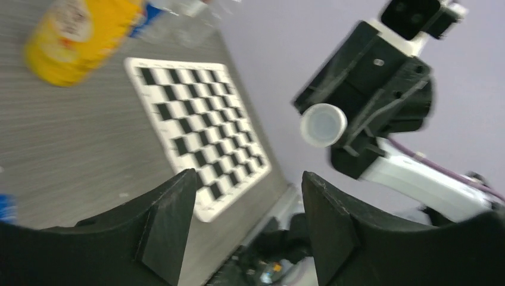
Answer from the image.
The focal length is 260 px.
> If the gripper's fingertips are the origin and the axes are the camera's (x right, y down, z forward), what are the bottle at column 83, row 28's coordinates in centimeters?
(-18.4, -14.6, 13.2)
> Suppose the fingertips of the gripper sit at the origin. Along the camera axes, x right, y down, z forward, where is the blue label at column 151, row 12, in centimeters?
(-14.3, -20.8, 22.0)
